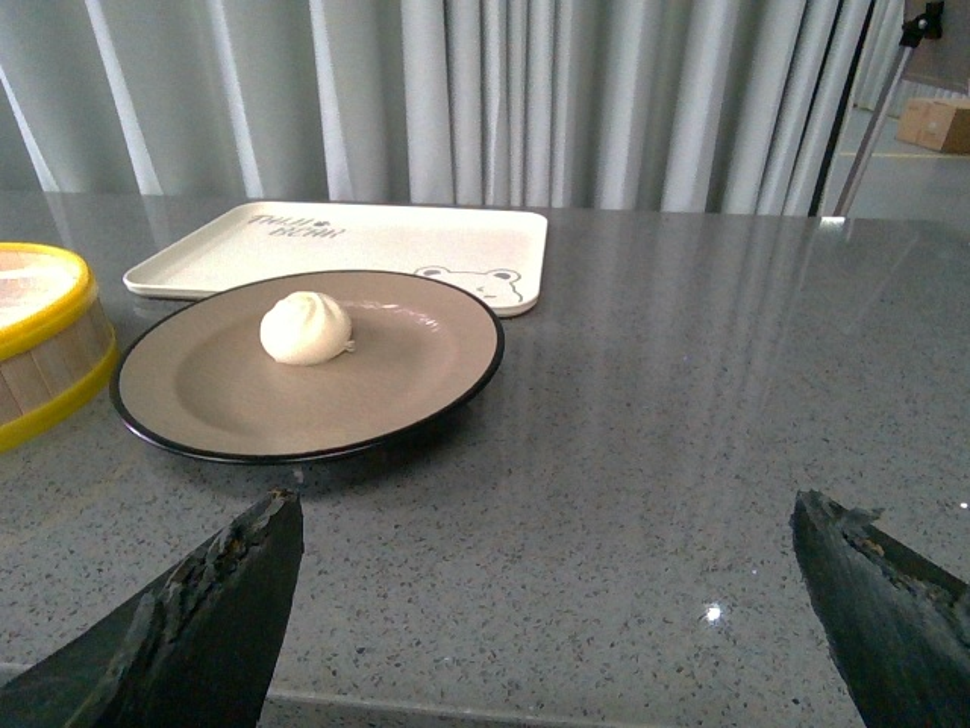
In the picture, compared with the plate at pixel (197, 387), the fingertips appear lower.
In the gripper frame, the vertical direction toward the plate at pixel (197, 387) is down.
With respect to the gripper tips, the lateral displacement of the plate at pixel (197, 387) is 17.8cm to the left.
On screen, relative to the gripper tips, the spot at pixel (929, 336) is higher.
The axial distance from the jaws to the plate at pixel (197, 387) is 22.5cm.
